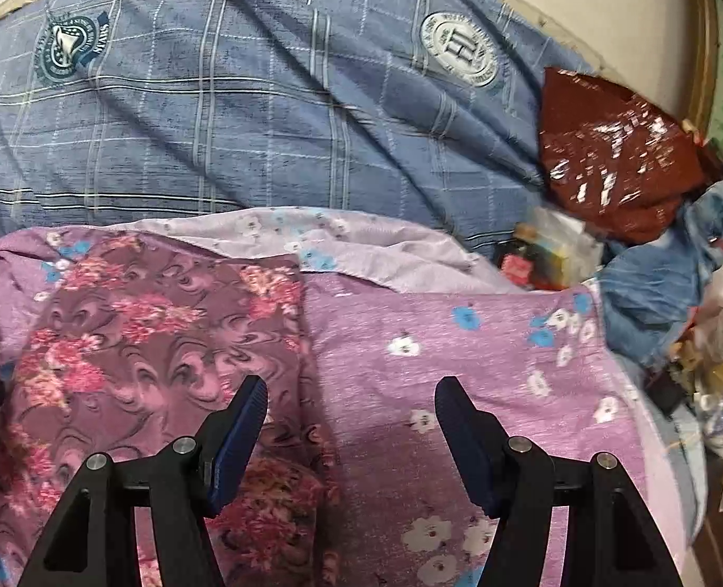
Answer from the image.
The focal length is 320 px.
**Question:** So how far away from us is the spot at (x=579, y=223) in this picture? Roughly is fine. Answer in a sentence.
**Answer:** Seen from the camera, the spot at (x=579, y=223) lies at a depth of 0.34 m.

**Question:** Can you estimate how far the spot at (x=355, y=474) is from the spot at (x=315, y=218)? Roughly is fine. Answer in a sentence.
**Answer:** The straight-line distance between the spot at (x=315, y=218) and the spot at (x=355, y=474) is 0.25 m.

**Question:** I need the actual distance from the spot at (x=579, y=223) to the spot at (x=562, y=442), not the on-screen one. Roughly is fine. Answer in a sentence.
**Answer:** From the spot at (x=579, y=223) to the spot at (x=562, y=442) it is 0.29 m.

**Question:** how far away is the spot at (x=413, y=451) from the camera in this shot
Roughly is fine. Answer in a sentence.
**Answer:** The estimated depth of the spot at (x=413, y=451) from the camera is 0.17 m.

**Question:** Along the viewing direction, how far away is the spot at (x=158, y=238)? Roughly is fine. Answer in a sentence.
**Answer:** The distance from the camera to the spot at (x=158, y=238) comes out to 0.29 m.

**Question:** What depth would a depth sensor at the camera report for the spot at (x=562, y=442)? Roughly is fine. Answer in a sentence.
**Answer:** Relative to the camera, the spot at (x=562, y=442) sits at a depth of 0.18 m.

